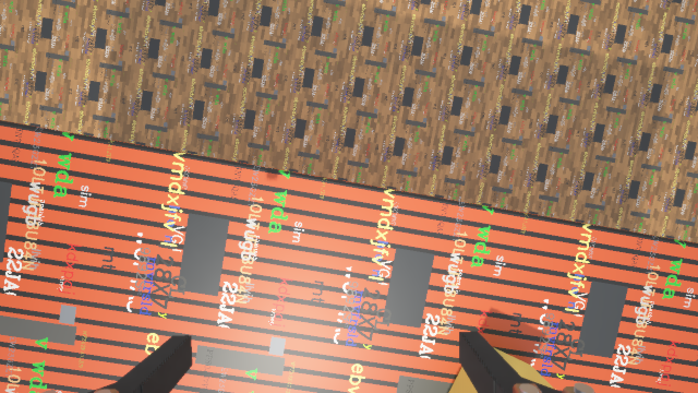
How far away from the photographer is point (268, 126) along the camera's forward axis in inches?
39.82

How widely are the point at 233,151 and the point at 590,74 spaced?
3.659 ft

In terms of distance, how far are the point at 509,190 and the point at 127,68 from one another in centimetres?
120.7

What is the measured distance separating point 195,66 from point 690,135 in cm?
154.2

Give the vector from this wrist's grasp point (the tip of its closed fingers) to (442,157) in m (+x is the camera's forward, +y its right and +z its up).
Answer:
(0.903, 0.296, 0.179)

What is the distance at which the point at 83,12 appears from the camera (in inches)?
38.24

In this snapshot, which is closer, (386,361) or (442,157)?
(386,361)

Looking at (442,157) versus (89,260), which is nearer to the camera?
(89,260)

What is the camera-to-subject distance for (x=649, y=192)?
1068mm

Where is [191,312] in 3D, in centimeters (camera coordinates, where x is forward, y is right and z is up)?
(24.8, -11.6, -8.5)

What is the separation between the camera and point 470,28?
3.329ft

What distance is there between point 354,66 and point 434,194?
18.08 inches

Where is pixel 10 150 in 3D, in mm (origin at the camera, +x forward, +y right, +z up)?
(236, -237, 32)

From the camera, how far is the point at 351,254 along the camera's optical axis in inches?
9.82

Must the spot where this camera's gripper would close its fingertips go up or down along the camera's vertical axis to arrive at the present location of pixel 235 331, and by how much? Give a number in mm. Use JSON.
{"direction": "down", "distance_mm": 40}

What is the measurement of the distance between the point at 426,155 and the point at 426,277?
824 mm

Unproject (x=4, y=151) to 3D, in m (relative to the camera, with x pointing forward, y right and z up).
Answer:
(0.236, -0.241, 0.032)

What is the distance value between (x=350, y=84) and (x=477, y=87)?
386mm

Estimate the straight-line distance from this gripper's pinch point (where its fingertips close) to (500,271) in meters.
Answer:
0.173

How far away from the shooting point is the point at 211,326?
0.249 meters

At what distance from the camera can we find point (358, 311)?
9.94 inches

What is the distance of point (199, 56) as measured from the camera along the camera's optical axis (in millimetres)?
991

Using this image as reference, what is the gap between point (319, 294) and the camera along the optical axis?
250 mm

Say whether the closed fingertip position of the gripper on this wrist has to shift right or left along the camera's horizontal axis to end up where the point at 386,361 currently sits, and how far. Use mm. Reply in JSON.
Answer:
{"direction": "right", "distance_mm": 38}
